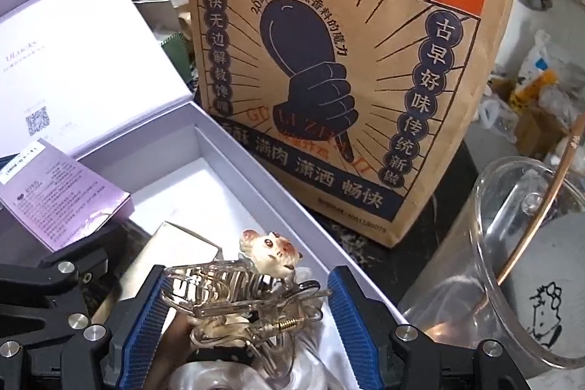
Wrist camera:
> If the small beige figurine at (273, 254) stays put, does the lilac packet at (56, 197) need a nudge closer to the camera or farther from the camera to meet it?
closer
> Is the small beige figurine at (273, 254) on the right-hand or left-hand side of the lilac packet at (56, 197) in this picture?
right
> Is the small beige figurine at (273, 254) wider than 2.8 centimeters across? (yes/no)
no
